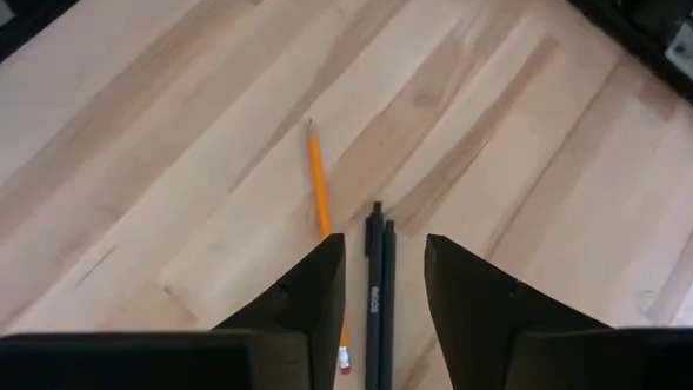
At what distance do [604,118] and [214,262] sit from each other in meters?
0.359

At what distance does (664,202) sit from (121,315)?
45.3 centimetres

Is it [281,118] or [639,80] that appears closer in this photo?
[281,118]

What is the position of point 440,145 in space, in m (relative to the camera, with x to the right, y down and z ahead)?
(0.078, -0.041, 0.317)

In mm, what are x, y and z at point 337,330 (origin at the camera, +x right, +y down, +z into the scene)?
(-2, 30, 85)

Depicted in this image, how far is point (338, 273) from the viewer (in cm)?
8.5

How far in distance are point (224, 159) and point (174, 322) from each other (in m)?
0.119

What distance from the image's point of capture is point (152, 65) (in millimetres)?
295

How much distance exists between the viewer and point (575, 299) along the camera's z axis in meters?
0.310

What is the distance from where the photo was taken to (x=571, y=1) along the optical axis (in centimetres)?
36.1

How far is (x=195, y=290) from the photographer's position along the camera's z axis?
0.272 m

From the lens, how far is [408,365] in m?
0.284

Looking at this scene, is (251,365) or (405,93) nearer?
(251,365)

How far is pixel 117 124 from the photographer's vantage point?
0.284 metres

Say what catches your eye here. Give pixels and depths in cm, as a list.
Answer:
- long orange wooden pencil [320, 189]: 29.3 cm
- slim black pen [378, 297]: 28.1 cm

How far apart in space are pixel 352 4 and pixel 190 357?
345 millimetres

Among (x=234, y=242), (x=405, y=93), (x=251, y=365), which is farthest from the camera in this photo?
(x=405, y=93)

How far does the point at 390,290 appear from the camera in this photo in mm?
285
